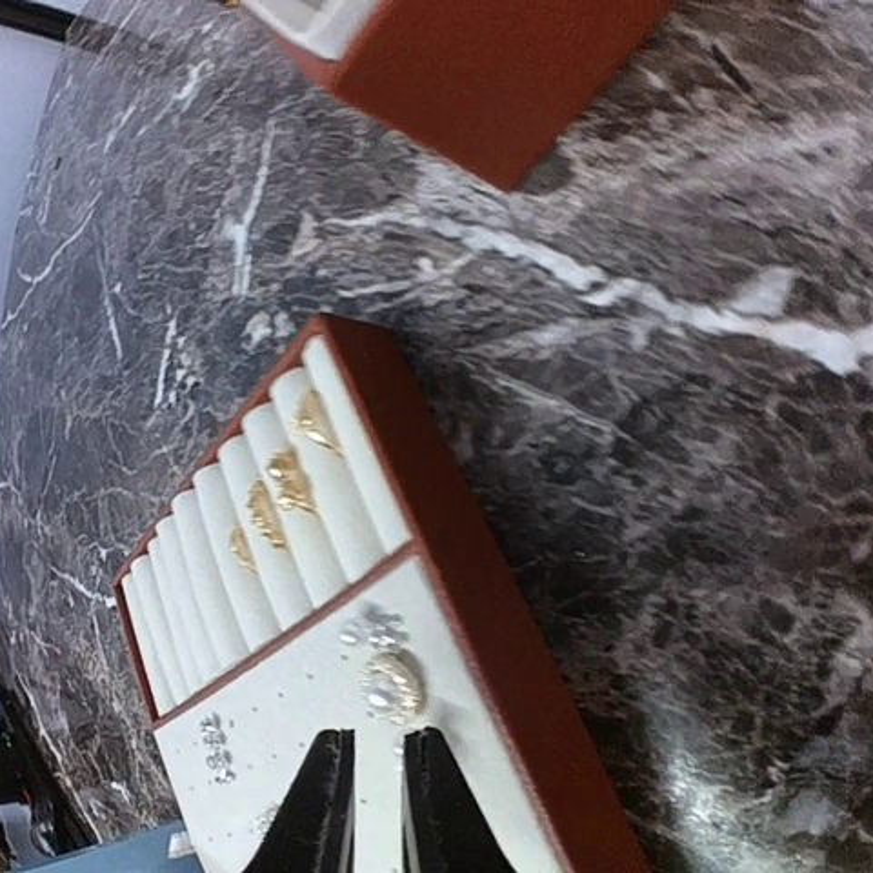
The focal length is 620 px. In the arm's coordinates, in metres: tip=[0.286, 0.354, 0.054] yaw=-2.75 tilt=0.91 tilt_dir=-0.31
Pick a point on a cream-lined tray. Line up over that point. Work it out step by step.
Cream-lined tray: pixel (317, 582)
Where the gripper would land: (463, 717)
Offset right in the picture ≈ -0.044 m
Offset up in the picture ≈ 0.021 m
Picture right, in the arm's axes = (cos(yaw), sin(yaw)) = (cos(-2.75), sin(-2.75)) = (-0.924, -0.382)
Picture up, in the arm's axes = (-sin(yaw), cos(yaw)) = (0.382, -0.924)
Move = offset right · picture right + offset up · picture up = -0.044 · (-0.924, -0.382) + 0.021 · (0.382, -0.924) = (0.049, -0.003) m
New position = tip + move = (0.286, 0.354) + (0.049, -0.003) = (0.335, 0.351) m
Distance to move = √(0.049² + (-0.003)²) = 0.049 m
Lined up already (within 0.02 m)? 0.049 ≥ 0.02, so no
